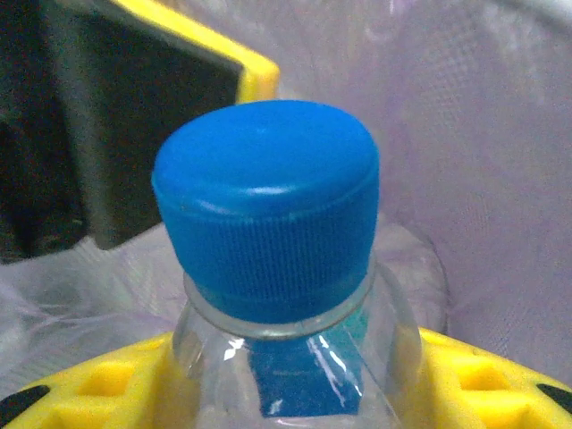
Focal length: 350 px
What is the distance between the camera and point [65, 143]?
That's 2.9 inches.
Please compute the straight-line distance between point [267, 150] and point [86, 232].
Looks like 2.5 inches.
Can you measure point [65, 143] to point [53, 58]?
Around 0.7 inches.
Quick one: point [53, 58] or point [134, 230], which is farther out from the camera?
That would be point [134, 230].
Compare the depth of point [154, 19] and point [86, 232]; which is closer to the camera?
Going with point [154, 19].
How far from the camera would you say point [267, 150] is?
It's roughly 2.4 inches from the lens.
